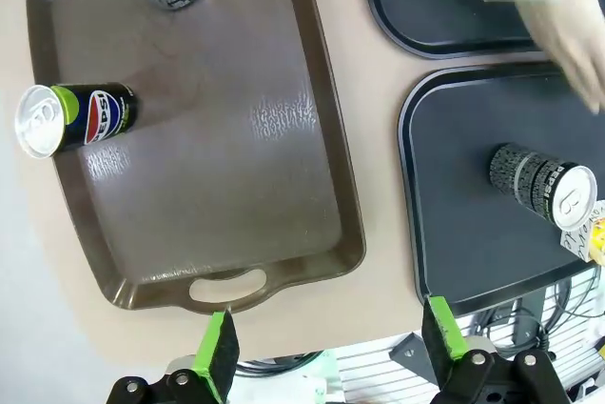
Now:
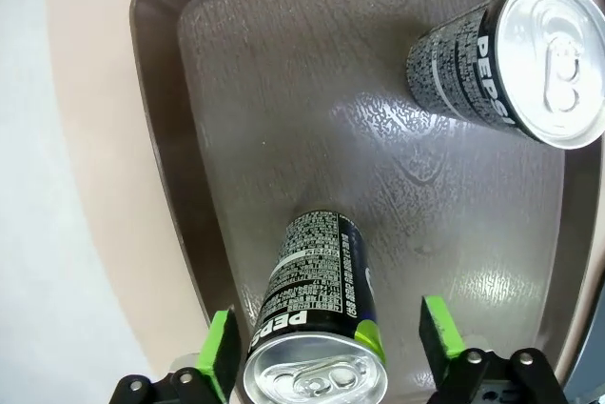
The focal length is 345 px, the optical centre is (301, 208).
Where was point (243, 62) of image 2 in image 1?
[78, 13]
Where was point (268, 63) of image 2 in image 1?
[89, 10]
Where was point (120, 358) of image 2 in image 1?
[25, 241]
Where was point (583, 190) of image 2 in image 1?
[315, 36]
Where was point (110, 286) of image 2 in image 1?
[18, 174]
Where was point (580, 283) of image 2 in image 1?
[339, 118]
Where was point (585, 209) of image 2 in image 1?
[321, 50]
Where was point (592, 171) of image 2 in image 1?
[316, 17]
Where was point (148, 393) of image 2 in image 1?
on the gripper
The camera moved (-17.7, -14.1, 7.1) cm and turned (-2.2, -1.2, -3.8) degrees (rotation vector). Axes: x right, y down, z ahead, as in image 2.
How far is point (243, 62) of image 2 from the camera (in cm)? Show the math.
In image 1: (78, 13)
Lens distortion: too large to triangulate
Depth by eye: about 18.6 cm
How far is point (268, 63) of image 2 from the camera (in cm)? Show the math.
In image 1: (89, 10)
Lens distortion: too large to triangulate
Depth by eye: about 18.6 cm
